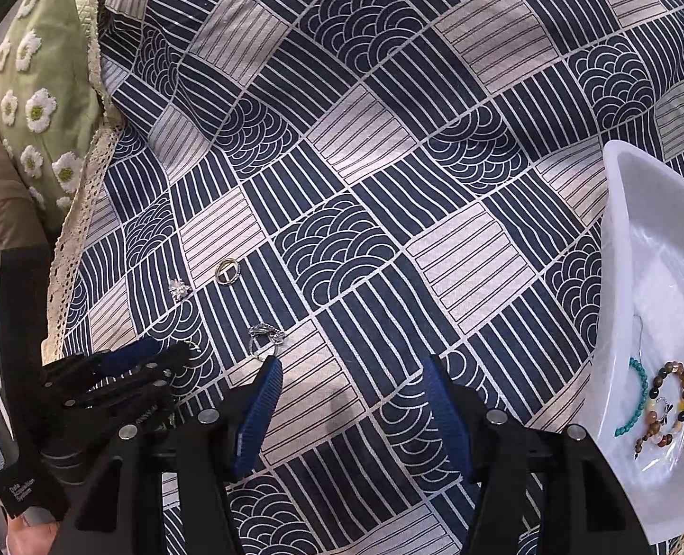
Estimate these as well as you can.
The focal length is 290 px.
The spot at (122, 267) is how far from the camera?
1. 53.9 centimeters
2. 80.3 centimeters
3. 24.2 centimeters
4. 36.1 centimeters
3
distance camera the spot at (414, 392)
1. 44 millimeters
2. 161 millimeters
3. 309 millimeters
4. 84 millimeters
2
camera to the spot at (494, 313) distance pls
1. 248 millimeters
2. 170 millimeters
2
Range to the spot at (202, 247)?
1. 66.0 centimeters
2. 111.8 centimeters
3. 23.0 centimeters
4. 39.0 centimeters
3
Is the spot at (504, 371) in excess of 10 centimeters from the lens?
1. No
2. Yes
2
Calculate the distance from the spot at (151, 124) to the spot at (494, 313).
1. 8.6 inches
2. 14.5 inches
2
